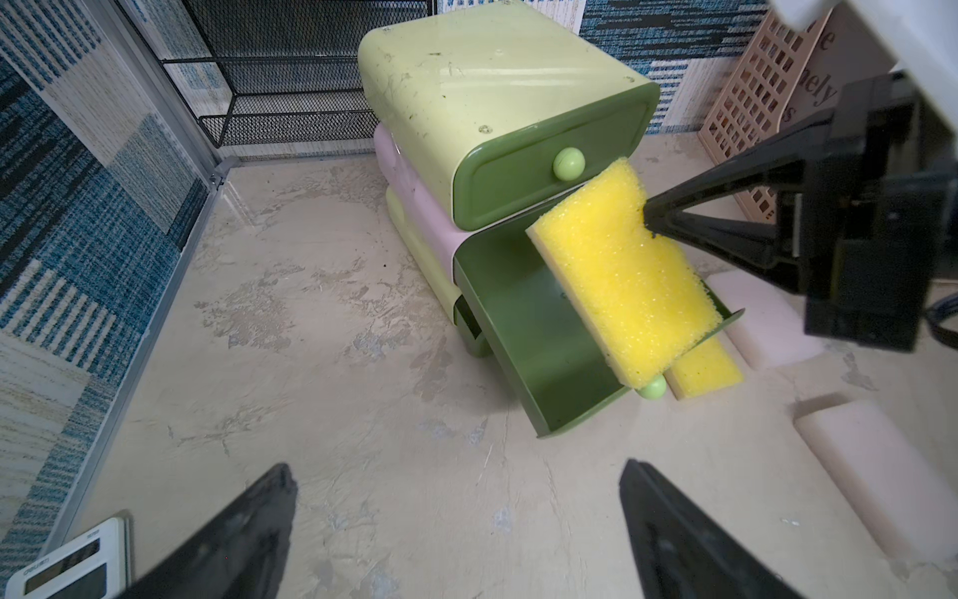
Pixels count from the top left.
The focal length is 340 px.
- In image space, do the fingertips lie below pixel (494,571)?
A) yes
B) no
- B)
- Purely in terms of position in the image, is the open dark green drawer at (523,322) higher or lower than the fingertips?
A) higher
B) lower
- A)
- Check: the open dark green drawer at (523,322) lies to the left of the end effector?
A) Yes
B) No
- B)
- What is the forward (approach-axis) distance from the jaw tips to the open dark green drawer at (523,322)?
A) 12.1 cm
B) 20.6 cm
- B)
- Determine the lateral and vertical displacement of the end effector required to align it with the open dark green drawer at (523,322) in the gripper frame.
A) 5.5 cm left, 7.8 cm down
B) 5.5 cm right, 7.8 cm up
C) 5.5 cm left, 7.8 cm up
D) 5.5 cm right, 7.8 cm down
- D)
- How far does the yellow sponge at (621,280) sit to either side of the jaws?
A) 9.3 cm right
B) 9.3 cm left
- A)
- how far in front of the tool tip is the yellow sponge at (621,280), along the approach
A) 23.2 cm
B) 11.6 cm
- B)
